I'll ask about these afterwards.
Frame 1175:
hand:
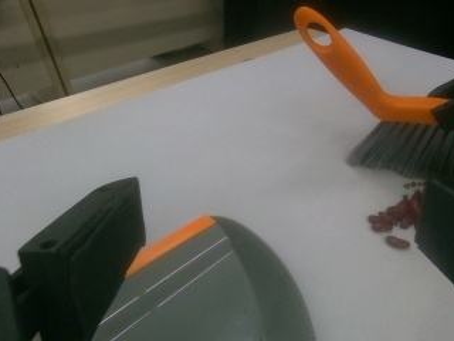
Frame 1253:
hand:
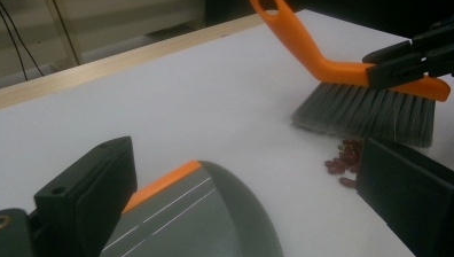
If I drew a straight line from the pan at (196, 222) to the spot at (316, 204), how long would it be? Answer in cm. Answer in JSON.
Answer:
{"value_cm": 10.4}
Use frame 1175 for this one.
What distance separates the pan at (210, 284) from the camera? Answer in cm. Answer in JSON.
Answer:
{"value_cm": 20.1}
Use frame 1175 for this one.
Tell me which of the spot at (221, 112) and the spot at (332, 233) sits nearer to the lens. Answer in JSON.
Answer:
{"value": "spot at (332, 233)"}
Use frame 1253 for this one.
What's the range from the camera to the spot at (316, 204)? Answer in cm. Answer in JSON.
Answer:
{"value_cm": 21.6}
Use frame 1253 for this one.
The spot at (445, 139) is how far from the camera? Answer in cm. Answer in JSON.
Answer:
{"value_cm": 28.9}
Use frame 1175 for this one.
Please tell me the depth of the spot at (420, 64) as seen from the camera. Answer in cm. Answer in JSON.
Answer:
{"value_cm": 48.6}
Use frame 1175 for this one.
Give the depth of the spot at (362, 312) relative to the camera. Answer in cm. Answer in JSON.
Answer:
{"value_cm": 18.7}
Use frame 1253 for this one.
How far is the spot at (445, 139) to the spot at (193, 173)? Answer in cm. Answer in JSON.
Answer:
{"value_cm": 28.9}
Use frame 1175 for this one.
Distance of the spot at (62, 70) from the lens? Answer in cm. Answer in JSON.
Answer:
{"value_cm": 133.8}
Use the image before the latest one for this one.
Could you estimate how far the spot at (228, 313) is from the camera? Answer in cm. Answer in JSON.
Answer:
{"value_cm": 18.7}
